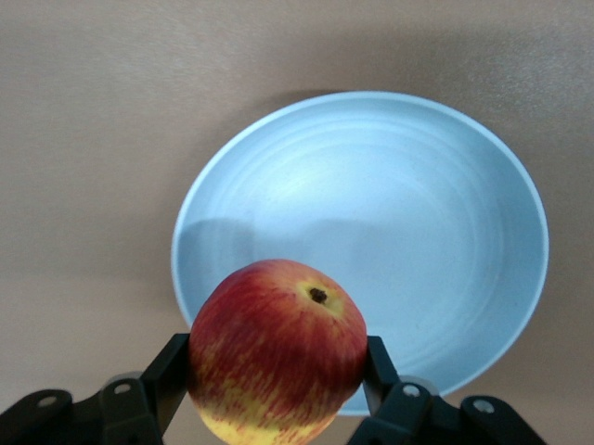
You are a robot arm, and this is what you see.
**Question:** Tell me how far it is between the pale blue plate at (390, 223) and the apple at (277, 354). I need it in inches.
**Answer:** The distance from the pale blue plate at (390, 223) to the apple at (277, 354) is 4.2 in.

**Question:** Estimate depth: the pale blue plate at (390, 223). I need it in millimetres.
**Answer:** Relative to the camera, the pale blue plate at (390, 223) sits at a depth of 199 mm.

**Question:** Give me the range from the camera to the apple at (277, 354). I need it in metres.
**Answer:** The apple at (277, 354) lies at roughly 0.120 m from the camera.

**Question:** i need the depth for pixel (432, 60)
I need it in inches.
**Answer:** Seen from the camera, pixel (432, 60) lies at a depth of 6.8 in.

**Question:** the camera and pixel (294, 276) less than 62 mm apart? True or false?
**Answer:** false

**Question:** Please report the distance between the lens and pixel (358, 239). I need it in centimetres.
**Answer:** The depth of pixel (358, 239) is 20.4 cm.

